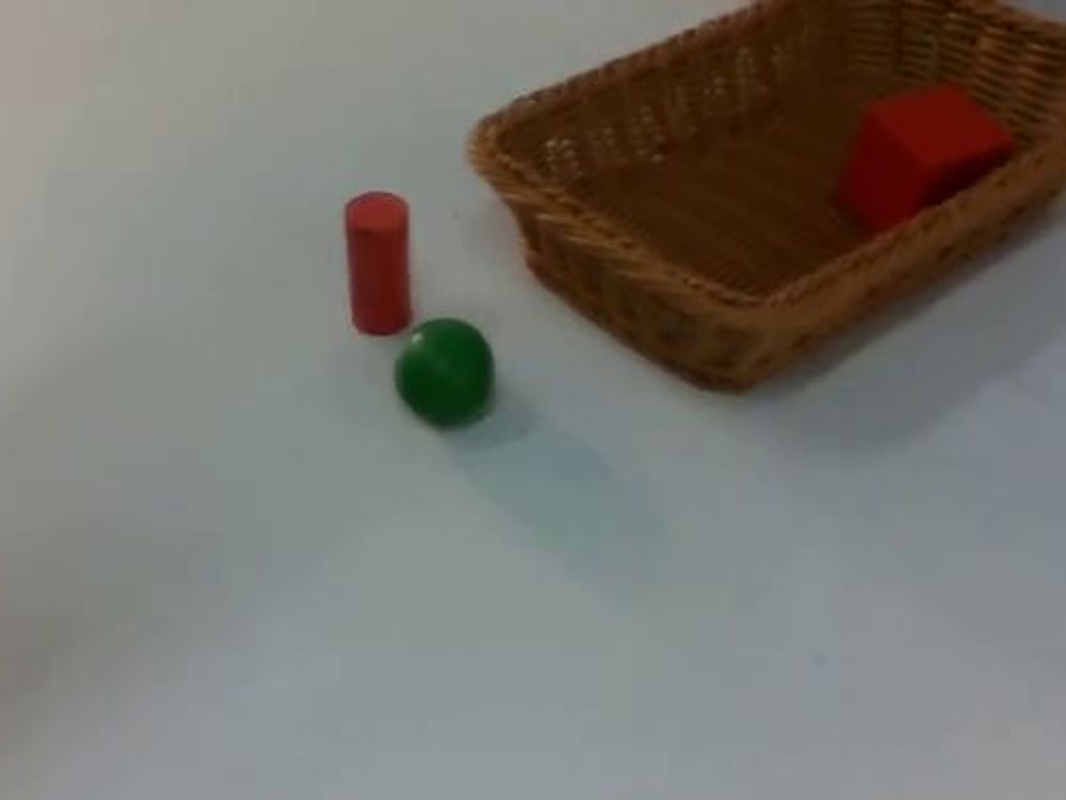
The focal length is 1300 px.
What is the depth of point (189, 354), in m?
0.606
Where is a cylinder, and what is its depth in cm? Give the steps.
Pixel: (376, 215)
Endpoints: (376, 193), (380, 333)
Apparent size = sqrt((380 - 376)^2 + (333 - 193)^2) = 140 px
True size ≈ 6.3 cm
Depth = focal length * true size / apparent size = 1300 * 6.3 / 140 = 58.5 cm
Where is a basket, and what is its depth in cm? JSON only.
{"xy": [665, 181], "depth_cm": 67.2}
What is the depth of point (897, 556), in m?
0.509
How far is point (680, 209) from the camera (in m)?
0.655
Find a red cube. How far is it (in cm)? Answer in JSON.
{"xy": [929, 144], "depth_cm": 59.3}
